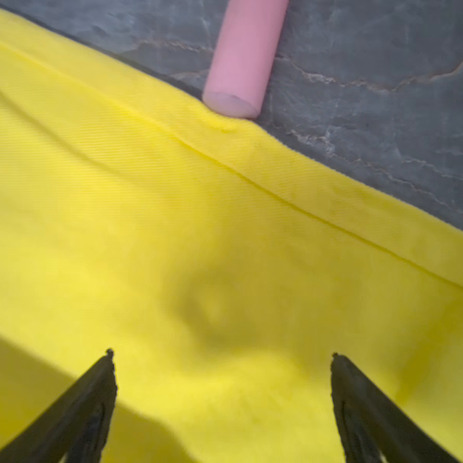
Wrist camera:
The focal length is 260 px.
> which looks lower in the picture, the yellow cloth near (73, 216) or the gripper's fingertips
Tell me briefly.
In the picture, the gripper's fingertips appear lower than the yellow cloth near (73, 216).
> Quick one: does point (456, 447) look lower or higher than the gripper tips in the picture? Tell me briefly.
In the picture, point (456, 447) appears lower than the gripper tips.
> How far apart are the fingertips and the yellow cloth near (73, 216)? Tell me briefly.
Roughly 9.4 centimetres.
